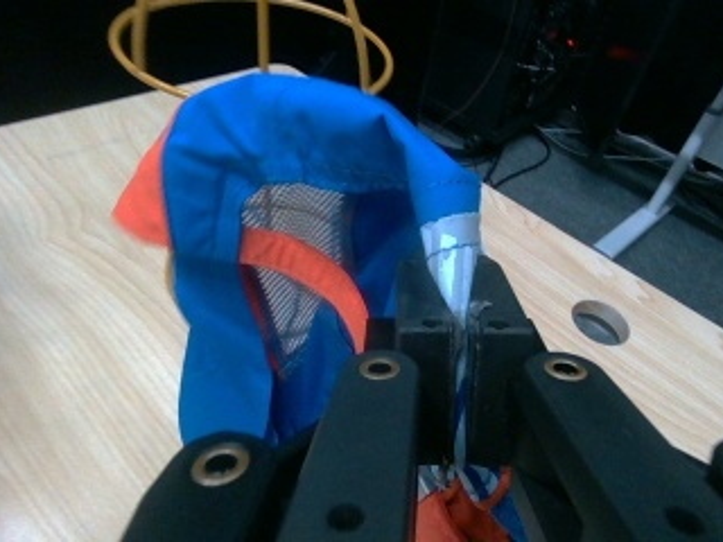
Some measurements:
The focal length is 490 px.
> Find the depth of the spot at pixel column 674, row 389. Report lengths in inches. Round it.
14 inches
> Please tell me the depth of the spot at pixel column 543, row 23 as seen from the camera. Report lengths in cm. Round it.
169 centimetres
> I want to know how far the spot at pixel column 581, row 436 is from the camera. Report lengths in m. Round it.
0.06 metres
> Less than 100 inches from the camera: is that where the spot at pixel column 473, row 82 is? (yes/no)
yes
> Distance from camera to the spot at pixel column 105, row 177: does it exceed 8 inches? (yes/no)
yes
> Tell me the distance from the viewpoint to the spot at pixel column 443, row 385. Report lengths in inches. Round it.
3 inches
